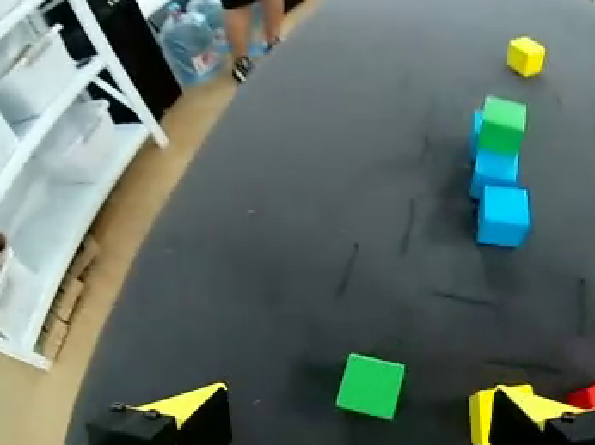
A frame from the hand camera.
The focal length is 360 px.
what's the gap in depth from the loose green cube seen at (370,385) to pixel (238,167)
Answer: About 153 mm.
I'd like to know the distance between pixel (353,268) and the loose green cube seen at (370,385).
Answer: About 88 mm.
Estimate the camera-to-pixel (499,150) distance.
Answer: About 223 mm.
